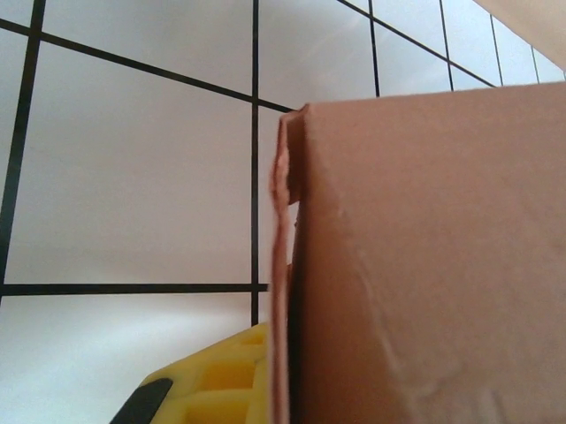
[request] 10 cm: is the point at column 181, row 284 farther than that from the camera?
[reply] Yes
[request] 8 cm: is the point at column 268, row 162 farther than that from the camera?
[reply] Yes
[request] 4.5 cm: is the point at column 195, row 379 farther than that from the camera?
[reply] Yes
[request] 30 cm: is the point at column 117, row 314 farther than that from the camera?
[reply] No
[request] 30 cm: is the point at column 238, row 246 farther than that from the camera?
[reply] No
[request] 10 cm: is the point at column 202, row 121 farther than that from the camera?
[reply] Yes
